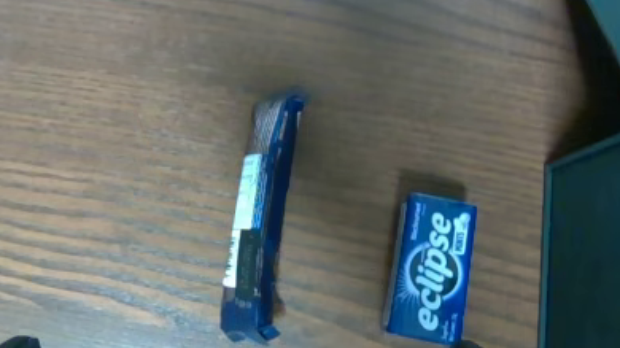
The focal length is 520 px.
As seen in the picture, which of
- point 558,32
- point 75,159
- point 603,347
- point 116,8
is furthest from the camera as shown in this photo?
point 558,32

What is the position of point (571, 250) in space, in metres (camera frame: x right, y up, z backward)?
(0.139, -0.041, -0.297)

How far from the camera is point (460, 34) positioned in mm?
344

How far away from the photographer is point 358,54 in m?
0.331

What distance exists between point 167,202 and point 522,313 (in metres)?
0.213

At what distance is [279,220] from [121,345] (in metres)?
0.112

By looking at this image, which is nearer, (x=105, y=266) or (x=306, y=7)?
(x=105, y=266)

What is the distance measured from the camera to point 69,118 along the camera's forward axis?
296 mm

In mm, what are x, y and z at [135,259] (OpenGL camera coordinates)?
(-100, -49, -284)

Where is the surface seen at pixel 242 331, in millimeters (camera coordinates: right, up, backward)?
(-36, -84, -271)

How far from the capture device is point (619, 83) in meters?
0.352

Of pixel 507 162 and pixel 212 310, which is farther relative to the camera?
pixel 507 162

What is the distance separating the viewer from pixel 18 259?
27.4cm

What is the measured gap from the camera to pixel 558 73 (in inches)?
13.69

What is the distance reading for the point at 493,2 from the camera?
353mm

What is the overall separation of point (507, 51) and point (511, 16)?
25 millimetres

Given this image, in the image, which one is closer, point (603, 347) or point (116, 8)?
point (603, 347)

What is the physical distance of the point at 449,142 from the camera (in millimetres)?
327

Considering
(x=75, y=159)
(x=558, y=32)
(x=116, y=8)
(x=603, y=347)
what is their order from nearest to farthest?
(x=603, y=347)
(x=75, y=159)
(x=116, y=8)
(x=558, y=32)

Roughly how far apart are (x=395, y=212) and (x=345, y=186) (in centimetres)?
3.2

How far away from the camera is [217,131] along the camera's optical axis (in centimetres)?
30.8

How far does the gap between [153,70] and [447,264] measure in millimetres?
204

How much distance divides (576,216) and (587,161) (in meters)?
0.031
